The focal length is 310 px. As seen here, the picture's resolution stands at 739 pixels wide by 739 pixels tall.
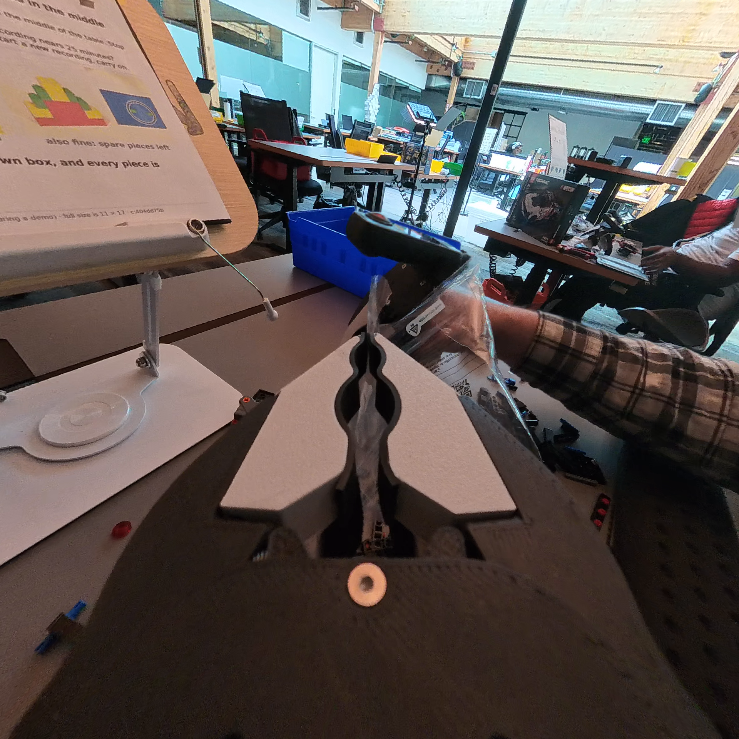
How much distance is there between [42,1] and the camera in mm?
197

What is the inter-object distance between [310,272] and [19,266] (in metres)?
0.496

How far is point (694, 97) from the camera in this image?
4932 millimetres

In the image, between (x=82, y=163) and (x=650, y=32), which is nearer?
(x=82, y=163)

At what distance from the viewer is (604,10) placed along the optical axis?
4.889 meters

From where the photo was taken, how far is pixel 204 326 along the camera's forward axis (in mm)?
431

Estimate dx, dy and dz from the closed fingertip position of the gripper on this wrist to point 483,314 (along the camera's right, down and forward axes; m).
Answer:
(0.069, -0.018, 0.037)

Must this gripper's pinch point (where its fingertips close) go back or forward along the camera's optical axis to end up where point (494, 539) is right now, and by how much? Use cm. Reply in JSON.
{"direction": "back", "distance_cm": 9.3}

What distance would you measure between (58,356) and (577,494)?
1.874 feet

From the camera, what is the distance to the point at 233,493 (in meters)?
0.067

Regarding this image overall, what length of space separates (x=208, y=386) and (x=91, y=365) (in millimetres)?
124

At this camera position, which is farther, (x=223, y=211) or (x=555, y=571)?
(x=223, y=211)

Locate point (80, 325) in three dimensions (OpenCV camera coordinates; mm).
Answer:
(-362, -55, 389)

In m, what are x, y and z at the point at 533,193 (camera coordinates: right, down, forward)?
(0.857, -0.918, 1.619)

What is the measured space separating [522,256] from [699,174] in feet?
8.399

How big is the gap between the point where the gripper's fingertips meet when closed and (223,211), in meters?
0.186

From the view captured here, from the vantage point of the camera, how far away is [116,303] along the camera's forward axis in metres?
0.439

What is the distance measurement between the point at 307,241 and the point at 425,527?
1.993ft

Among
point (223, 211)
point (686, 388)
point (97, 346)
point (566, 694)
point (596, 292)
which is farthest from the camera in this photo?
point (596, 292)

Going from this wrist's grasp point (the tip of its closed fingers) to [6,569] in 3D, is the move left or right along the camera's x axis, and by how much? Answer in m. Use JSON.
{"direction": "left", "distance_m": 0.227}

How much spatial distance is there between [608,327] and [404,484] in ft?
10.431

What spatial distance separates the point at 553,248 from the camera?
4.909 ft

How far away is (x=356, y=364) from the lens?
0.373 feet

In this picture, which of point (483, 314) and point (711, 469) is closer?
point (483, 314)

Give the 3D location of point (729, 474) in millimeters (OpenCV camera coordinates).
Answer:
(330, 96, 284)

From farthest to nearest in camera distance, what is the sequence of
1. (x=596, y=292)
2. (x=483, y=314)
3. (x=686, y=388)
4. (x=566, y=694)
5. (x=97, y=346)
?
(x=596, y=292)
(x=97, y=346)
(x=686, y=388)
(x=483, y=314)
(x=566, y=694)

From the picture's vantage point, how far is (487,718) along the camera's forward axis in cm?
3.7
